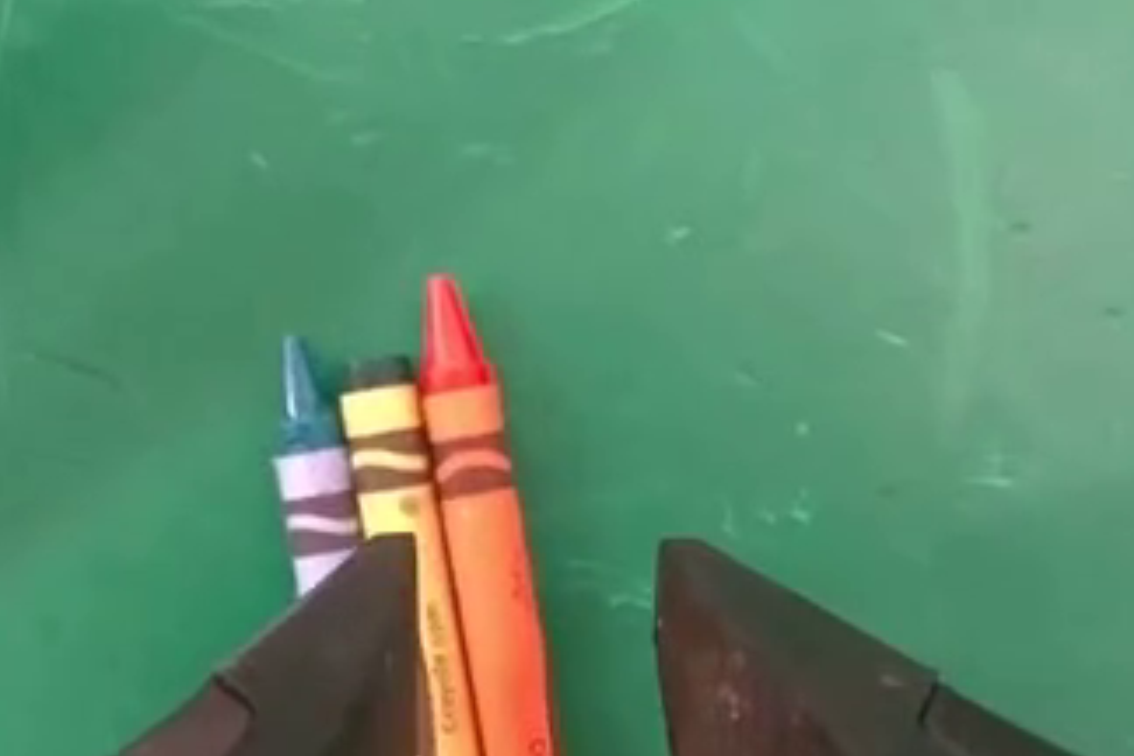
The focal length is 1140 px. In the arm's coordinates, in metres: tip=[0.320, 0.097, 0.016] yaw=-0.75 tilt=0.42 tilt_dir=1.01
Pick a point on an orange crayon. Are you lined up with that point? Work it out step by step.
Orange crayon: at (491, 572)
Spot straight below the gripper: (541, 571)
Error right in the picture ~ -0.006 m
Error up in the picture ~ 0.000 m
Picture right, in the arm's axes = (cos(yaw), sin(yaw)) = (cos(-0.75), sin(-0.75)) = (0.732, -0.682)
Picture up, in the arm's axes = (-sin(yaw), cos(yaw)) = (0.682, 0.732)
Move = error right * picture right + error up * picture up = -0.006 * (0.732, -0.682) + 0.000 * (0.682, 0.732) = (-0.004, 0.004) m
New position = tip + move = (0.320, 0.097) + (-0.004, 0.004) = (0.316, 0.101) m
Distance to move = sqrt((-0.004)**2 + 0.004**2) = 0.006 m
Lined up (within 0.02 m)? 0.006 < 0.02, so yes
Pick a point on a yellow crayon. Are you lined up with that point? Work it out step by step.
Yellow crayon: at (397, 463)
Spot straight below the gripper: (541, 571)
Error right in the picture ~ -0.016 m
Error up in the picture ~ 0.011 m
Picture right, in the arm's axes = (cos(yaw), sin(yaw)) = (cos(-0.75), sin(-0.75)) = (0.732, -0.682)
Picture up, in the arm's axes = (-sin(yaw), cos(yaw)) = (0.682, 0.732)
Move = error right * picture right + error up * picture up = -0.016 * (0.732, -0.682) + 0.011 * (0.682, 0.732) = (-0.004, 0.019) m
New position = tip + move = (0.320, 0.097) + (-0.004, 0.019) = (0.316, 0.116) m
Distance to move = sqrt((-0.004)**2 + 0.019**2) = 0.019 m
Lined up (within 0.02 m)? 0.019 < 0.02, so yes
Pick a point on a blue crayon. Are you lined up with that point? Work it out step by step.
Blue crayon: at (313, 449)
Spot straight below the gripper: (541, 571)
Error right in the picture ~ -0.026 m
Error up in the picture ~ 0.013 m
Picture right, in the arm's axes = (cos(yaw), sin(yaw)) = (cos(-0.75), sin(-0.75)) = (0.732, -0.682)
Picture up, in the arm's axes = (-sin(yaw), cos(yaw)) = (0.682, 0.732)
Move = error right * picture right + error up * picture up = -0.026 * (0.732, -0.682) + 0.013 * (0.682, 0.732) = (-0.010, 0.027) m
New position = tip + move = (0.320, 0.097) + (-0.010, 0.027) = (0.310, 0.124) m
Distance to move = sqrt((-0.010)**2 + 0.027**2) = 0.029 m
Lined up (within 0.02 m)? 0.029 >= 0.02, so no
